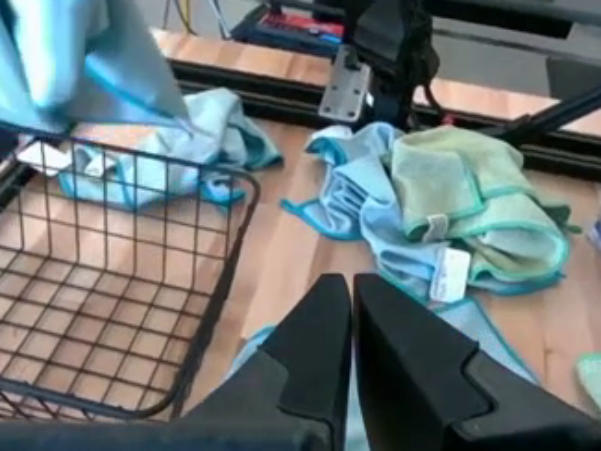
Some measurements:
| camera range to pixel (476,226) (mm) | 591 |
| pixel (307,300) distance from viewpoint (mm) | 92 |
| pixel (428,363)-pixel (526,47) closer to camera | pixel (428,363) |
